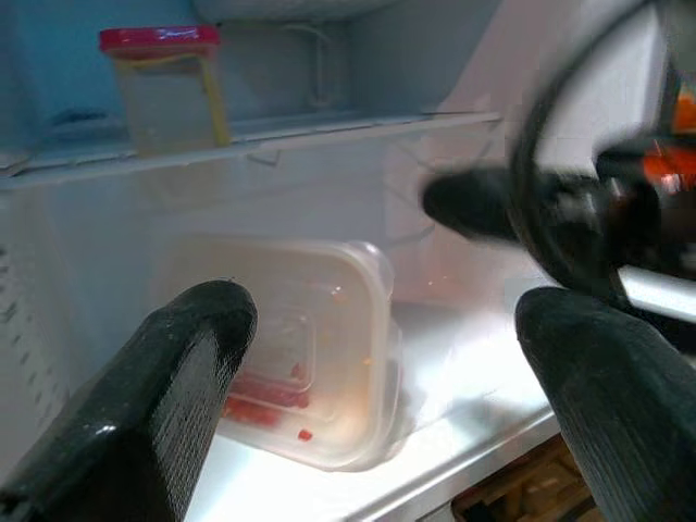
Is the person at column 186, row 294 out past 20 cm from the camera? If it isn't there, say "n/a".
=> n/a
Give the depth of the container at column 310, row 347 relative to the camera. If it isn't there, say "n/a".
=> 27.9 cm.
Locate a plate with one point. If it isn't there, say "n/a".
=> n/a
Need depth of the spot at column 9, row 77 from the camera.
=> 35.8 cm.
